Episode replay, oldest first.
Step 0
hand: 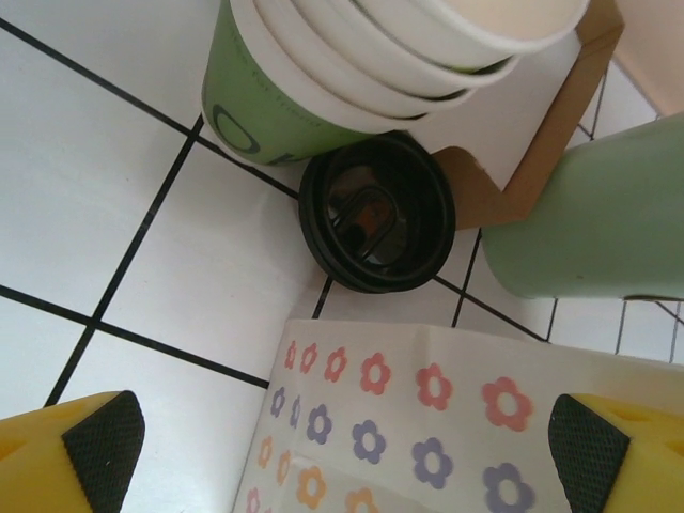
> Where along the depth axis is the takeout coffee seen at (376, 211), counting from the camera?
~24 cm
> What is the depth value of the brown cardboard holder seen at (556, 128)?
~29 cm
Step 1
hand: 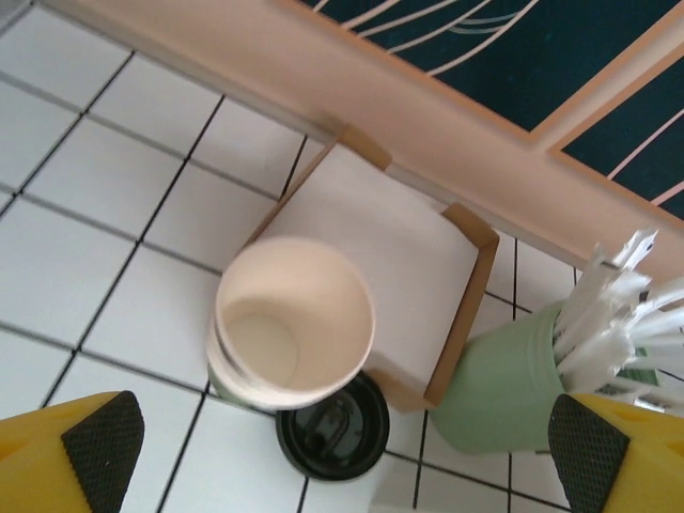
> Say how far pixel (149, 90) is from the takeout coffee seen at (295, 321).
~30 cm
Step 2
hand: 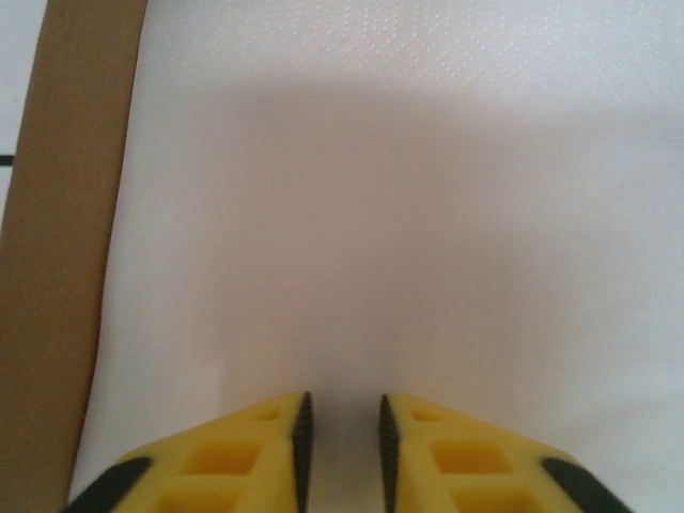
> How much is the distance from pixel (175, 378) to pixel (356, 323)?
~4 cm
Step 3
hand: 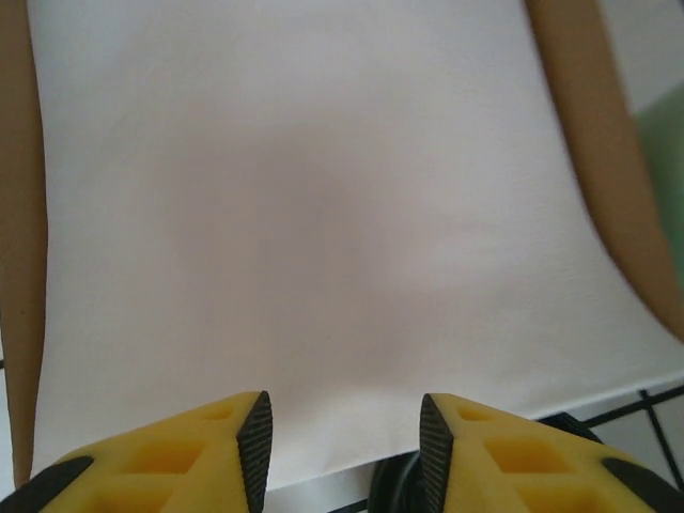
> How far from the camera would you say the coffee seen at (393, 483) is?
~16 cm
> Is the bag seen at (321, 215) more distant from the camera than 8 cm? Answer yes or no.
yes
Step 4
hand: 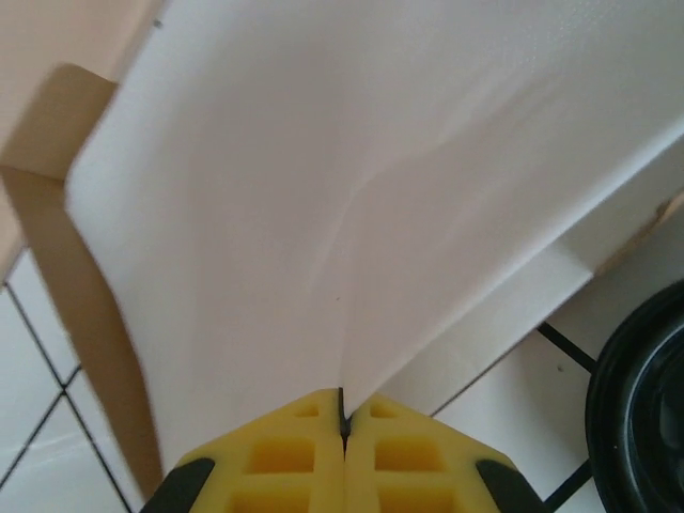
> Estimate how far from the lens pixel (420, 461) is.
~7 cm
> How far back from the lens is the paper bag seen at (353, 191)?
~15 cm
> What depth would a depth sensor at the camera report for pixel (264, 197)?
~17 cm
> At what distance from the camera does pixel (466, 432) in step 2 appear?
~7 cm
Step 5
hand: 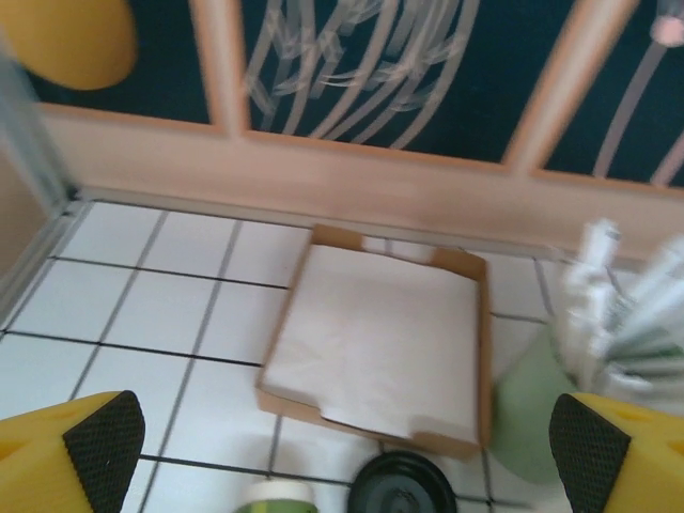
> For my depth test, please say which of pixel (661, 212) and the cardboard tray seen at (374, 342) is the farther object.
pixel (661, 212)
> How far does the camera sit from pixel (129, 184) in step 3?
~16 cm
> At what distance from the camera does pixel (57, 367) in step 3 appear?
~15 cm
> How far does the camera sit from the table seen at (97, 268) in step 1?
~34 cm
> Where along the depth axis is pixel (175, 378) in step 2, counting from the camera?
~10 cm
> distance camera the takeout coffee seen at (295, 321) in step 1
~31 cm
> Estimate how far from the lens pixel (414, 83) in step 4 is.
~15 cm
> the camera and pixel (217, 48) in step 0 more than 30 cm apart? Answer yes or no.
no
